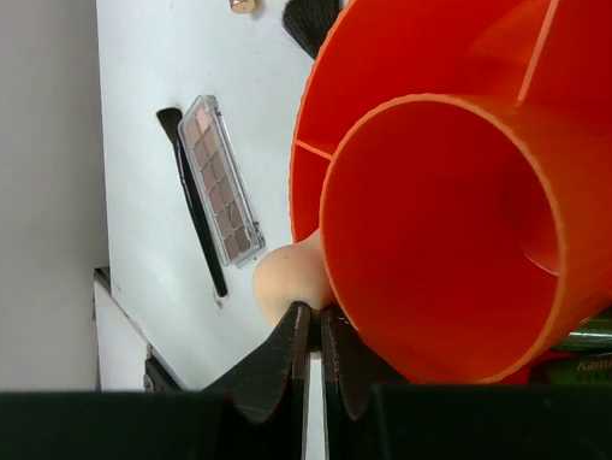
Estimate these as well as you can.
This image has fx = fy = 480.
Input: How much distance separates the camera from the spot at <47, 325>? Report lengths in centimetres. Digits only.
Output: 72
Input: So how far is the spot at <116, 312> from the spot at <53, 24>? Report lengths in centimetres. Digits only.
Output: 38
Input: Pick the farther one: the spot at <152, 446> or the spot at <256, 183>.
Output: spot at <256, 183>
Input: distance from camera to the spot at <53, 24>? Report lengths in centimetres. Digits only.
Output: 59
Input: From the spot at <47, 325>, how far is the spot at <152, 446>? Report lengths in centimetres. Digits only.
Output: 79
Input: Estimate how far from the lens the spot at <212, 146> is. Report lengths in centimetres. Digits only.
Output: 38
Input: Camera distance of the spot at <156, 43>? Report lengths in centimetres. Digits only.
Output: 44
